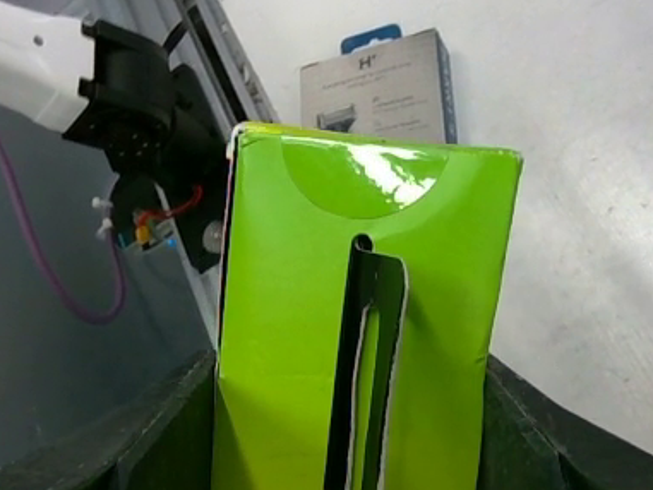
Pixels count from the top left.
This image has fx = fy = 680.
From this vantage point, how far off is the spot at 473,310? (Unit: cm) Around 12.0 cm.
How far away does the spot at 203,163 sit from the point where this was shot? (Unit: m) Around 0.569 m.
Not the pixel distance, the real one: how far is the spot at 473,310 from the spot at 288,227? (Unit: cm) Around 3.7 cm.
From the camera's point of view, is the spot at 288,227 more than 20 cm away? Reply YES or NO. NO.
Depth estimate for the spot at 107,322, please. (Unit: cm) Around 58.7 cm.
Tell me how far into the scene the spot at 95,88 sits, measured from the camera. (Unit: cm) Around 45.7 cm.
